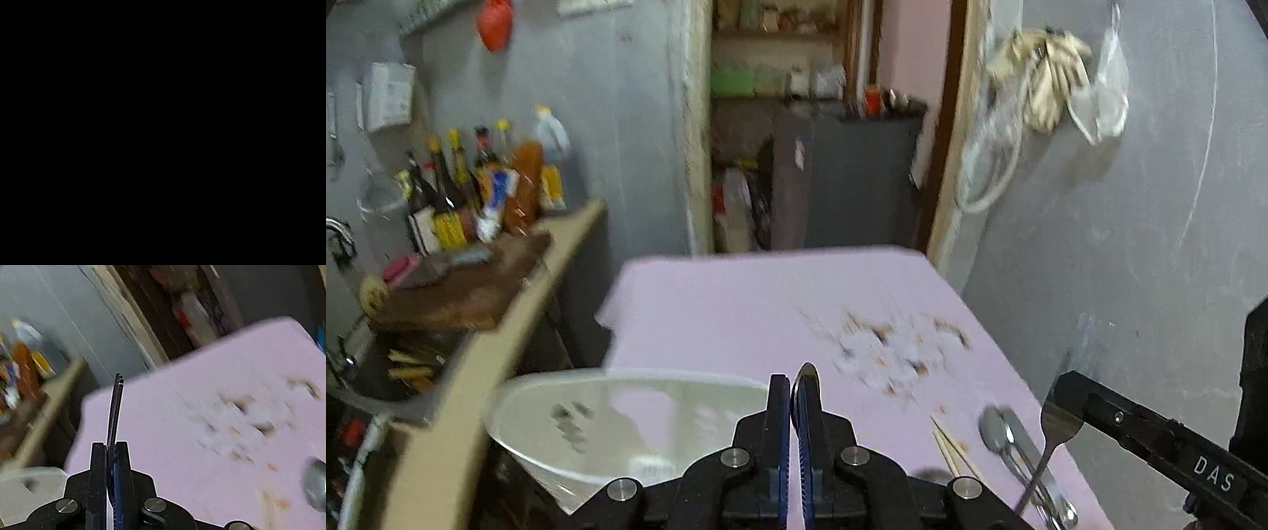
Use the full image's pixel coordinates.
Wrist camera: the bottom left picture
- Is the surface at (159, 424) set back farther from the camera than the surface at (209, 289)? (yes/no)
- No.
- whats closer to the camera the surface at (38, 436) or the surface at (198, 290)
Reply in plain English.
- The surface at (38, 436), it seems.
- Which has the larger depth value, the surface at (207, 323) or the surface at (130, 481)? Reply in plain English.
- The farther one is the surface at (207, 323).
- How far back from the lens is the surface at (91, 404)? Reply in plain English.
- Its depth is about 59.7 centimeters.
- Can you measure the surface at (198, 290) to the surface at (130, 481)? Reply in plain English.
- ~189.6 centimeters
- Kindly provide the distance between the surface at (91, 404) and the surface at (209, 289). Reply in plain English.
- Approximately 142.6 centimeters.
